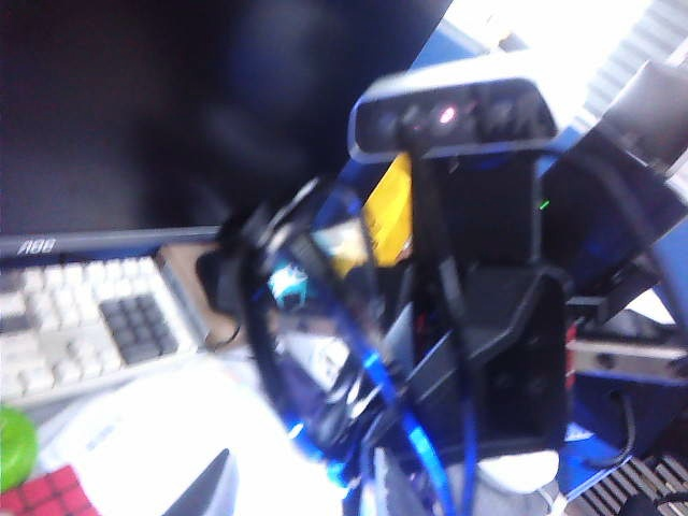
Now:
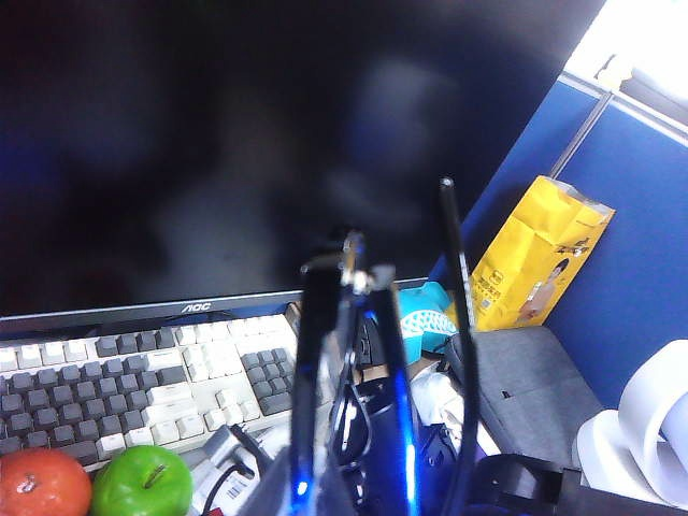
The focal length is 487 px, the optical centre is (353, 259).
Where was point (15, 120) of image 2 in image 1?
out of view
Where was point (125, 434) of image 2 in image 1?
out of view
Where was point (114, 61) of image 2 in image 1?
out of view
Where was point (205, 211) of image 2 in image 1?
[42, 134]
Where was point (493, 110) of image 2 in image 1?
[375, 52]
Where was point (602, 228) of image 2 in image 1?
hidden
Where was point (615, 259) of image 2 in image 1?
hidden
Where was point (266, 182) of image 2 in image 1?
[118, 105]
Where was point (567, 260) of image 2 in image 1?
hidden
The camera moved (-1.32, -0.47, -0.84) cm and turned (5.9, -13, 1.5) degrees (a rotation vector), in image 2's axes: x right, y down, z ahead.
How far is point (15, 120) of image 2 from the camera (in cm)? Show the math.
Match in image 1: out of view, so can't triangulate
Depth ~ 24.9 cm
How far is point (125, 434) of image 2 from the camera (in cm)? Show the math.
Match in image 1: out of view, so can't triangulate
Depth ~ 44.4 cm
